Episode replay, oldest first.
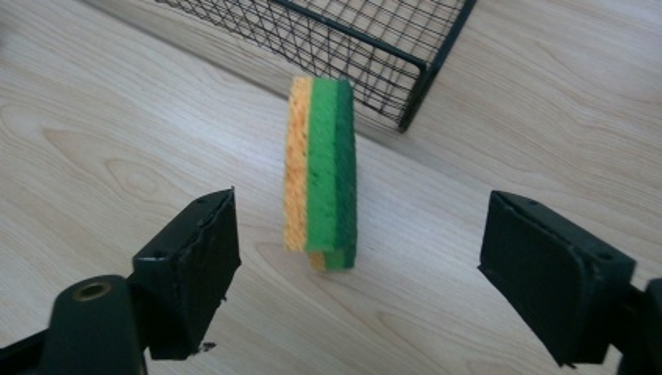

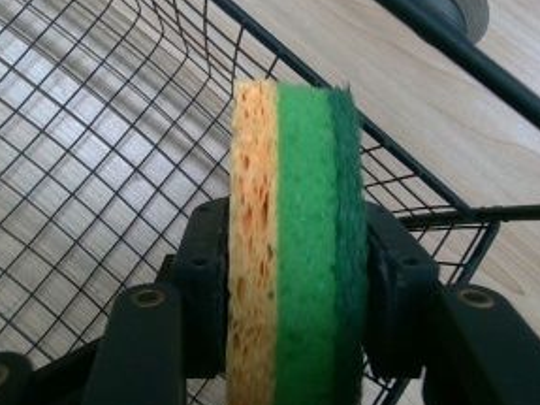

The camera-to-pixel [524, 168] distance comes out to 21.0 cm.
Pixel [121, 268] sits 16.3 cm from the camera.
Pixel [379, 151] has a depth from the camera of 19.4 cm.
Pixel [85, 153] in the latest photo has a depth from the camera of 16.6 cm.
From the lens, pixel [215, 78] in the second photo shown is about 18.2 cm away.
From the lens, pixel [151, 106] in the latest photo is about 17.4 cm away.
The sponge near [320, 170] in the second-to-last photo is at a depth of 12.9 cm.
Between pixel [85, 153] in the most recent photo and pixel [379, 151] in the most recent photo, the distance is 13.0 cm.
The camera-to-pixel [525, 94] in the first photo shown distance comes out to 24.0 cm.
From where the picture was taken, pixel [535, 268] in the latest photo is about 20.4 cm away.
